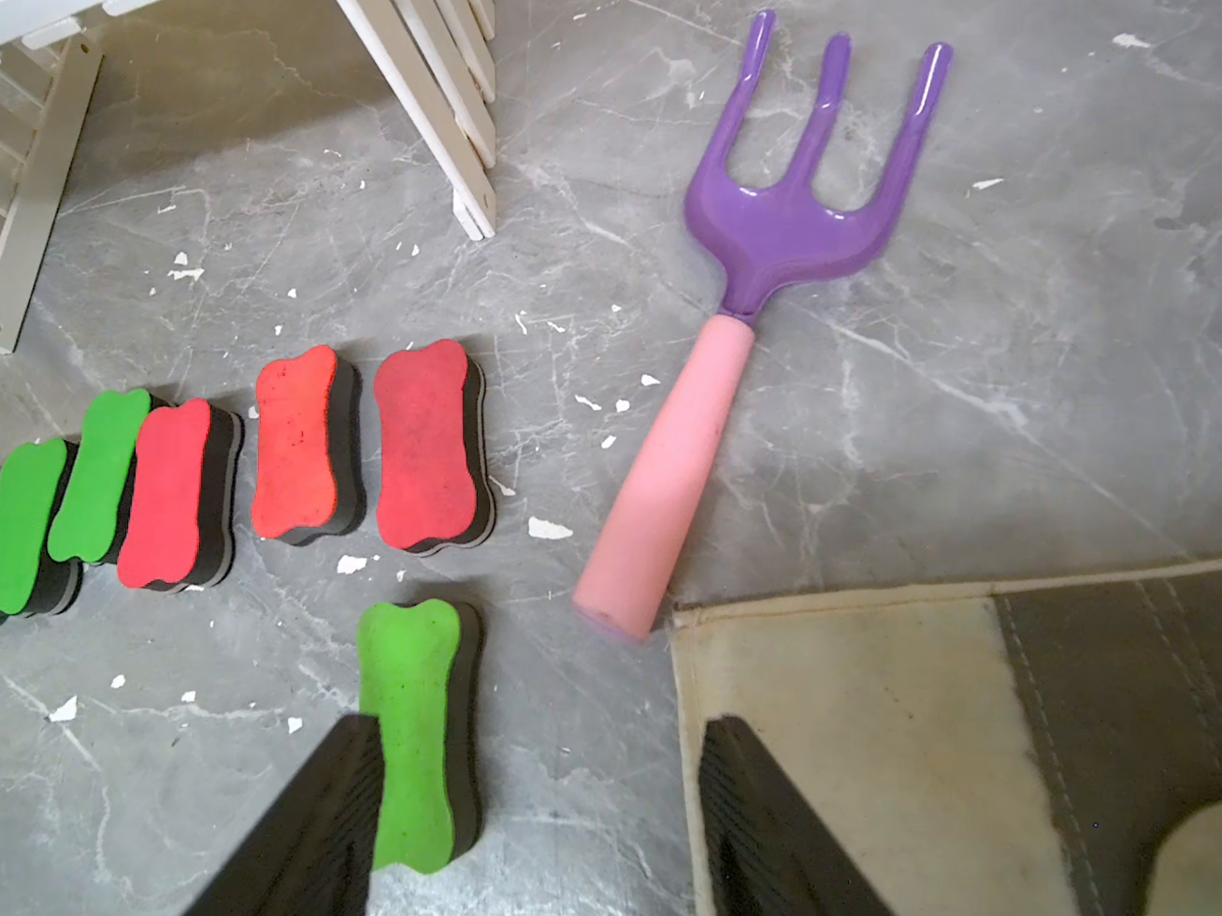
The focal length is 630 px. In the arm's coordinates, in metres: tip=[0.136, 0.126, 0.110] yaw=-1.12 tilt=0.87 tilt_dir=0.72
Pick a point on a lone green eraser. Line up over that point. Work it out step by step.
Lone green eraser: at (419, 730)
Spot straight below the gripper: (639, 702)
Offset right in the picture ≈ -0.065 m
Offset up in the picture ≈ -0.008 m
Picture right, in the arm's axes = (cos(yaw), sin(yaw)) = (cos(-1.12), sin(-1.12)) = (0.436, -0.900)
Picture up, in the arm's axes = (-sin(yaw), cos(yaw)) = (0.900, 0.436)
Move = offset right × picture right + offset up × picture up = -0.065 × (0.436, -0.900) + (-0.008) × (0.900, 0.436) = (-0.036, 0.055) m
New position = tip + move = (0.136, 0.126) + (-0.036, 0.055) = (0.100, 0.181) m
Distance to move = √((-0.036)² + 0.055²) = 0.066 m
Lined up before moving (within 0.02 m)? 0.066 ≥ 0.02, so no
